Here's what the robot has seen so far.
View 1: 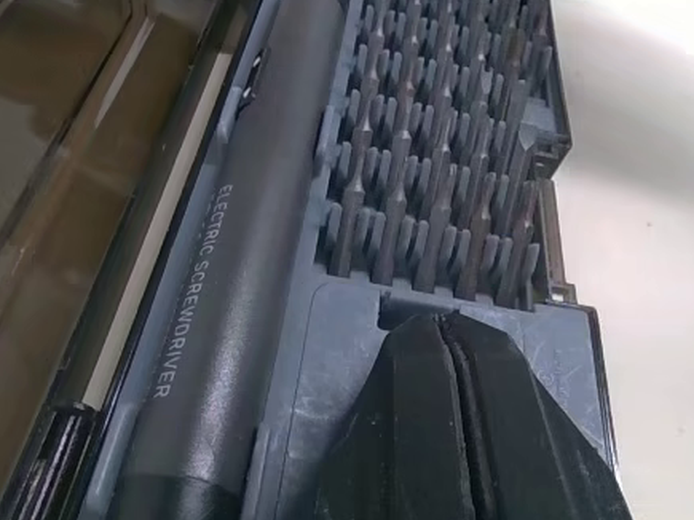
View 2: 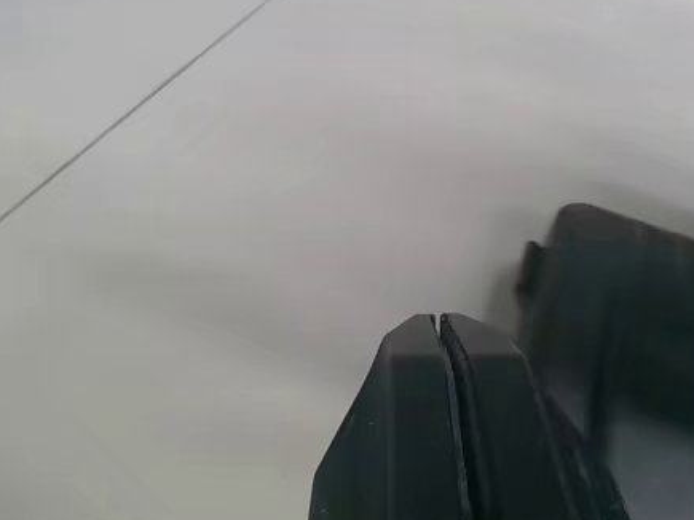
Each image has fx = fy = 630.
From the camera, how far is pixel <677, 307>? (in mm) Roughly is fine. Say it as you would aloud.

two hundred six millimetres

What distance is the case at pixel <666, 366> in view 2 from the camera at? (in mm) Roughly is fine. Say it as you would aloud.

one hundred eighty-seven millimetres

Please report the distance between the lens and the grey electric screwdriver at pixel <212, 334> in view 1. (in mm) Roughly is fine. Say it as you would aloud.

ninety millimetres

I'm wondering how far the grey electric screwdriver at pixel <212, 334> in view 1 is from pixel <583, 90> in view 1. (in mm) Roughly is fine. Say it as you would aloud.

one hundred thirty-five millimetres

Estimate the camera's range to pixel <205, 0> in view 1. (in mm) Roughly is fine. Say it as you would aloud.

one hundred sixty-eight millimetres

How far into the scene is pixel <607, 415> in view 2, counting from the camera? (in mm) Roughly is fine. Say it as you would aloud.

one hundred seventy-two millimetres

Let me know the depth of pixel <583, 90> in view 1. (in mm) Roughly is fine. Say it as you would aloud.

one hundred seventy-six millimetres

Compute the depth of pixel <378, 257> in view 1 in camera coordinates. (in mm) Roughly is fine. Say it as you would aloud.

one hundred thirteen millimetres

